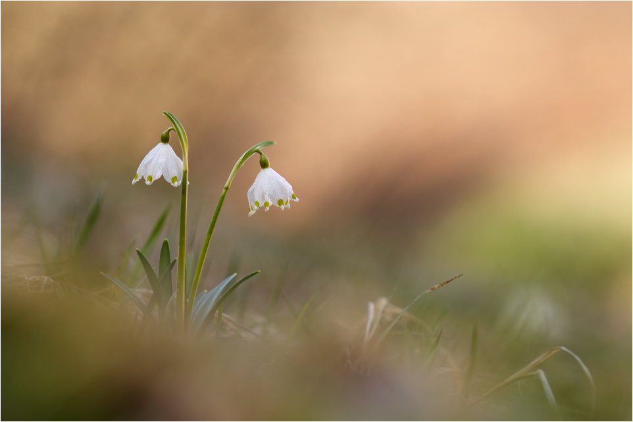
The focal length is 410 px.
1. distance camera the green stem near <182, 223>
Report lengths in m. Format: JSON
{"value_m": 0.223}
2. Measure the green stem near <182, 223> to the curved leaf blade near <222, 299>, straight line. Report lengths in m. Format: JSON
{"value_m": 0.048}
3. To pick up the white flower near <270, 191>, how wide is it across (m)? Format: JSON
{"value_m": 0.024}
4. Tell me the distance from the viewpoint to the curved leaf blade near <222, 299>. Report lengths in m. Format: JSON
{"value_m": 0.230}
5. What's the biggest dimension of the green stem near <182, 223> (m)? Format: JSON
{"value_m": 0.118}
